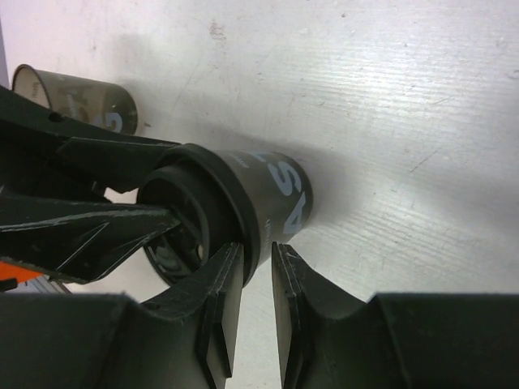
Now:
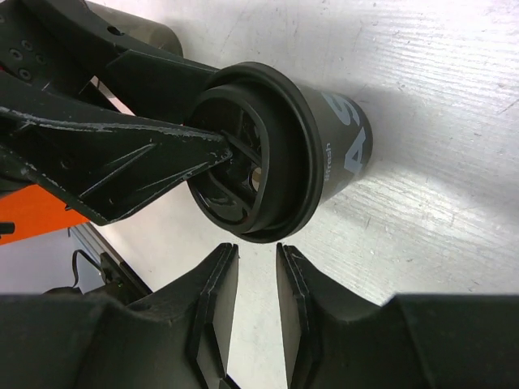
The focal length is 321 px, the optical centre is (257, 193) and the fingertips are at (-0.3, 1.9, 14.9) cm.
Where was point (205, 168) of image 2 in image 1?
[160, 234]
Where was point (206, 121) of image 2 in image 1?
[154, 198]
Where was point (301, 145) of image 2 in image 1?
[237, 226]
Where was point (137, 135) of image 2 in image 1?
[91, 220]
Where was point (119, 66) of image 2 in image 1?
[68, 150]
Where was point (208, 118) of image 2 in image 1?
[155, 194]
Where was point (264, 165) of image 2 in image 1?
[204, 242]
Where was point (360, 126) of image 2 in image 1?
[301, 192]
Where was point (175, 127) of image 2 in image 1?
[123, 209]
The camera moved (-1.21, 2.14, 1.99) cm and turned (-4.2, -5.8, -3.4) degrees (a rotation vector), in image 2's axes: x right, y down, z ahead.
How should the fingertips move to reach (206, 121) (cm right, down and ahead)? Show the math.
In image 1: (154, 198)
Lens distortion: small
Without the rotation = (154, 198) rotated by (4.2, 5.8, 3.4) degrees = (189, 170)
Shift in y = 170 − 121 = 49 px
Pixels from centre = 170 − 193 = -23 px
Depth = (focal length × move down − pixels from centre × move ahead) / shift = (321 × 2.14 − (-23) × 1.99) / 49 = (686.94 − (-45.77)) / 49 = 732.71 / 49 = 15.0 cm
Right of the camera = (x − centre x) × depth / focal length = (206 − 257) × 15.0 / 321 = -2.4 cm
Down from the camera = (y − centre y) × depth / focal length = (121 − 193) × 15.0 / 321 = -3.4 cm
Offset = (right, down, depth) − fingertips = (-2.4, -3.4, 15.0) − (-0.3, 1.9, 14.9) = (-2.1, -5.3, 0.1) cm
If I closed now, would that point be between the fingertips? no
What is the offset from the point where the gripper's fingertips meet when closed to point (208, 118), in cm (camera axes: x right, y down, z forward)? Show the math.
In image 1: (155, 194)
Lens distortion: small
Without the rotation = (155, 194) rotated by (4.2, 5.8, 3.4) degrees = (190, 166)
Shift in y = 166 − 118 = 48 px
Pixels from centre = 166 − 193 = -27 px
Depth = (focal length × move down − pixels from centre × move ahead) / shift = (321 × 2.14 − (-27) × 1.99) / 48 = (686.94 − (-53.73)) / 48 = 740.67 / 48 = 15.4 cm
Right of the camera = (x − centre x) × depth / focal length = (208 − 257) × 15.4 / 321 = -2.4 cm
Down from the camera = (y − centre y) × depth / focal length = (118 − 193) × 15.4 / 321 = -3.6 cm
Offset = (right, down, depth) − fingertips = (-2.4, -3.6, 15.4) − (-0.3, 1.9, 14.9) = (-2.1, -5.5, 0.5) cm
If I closed now, would that point be between the fingertips? no
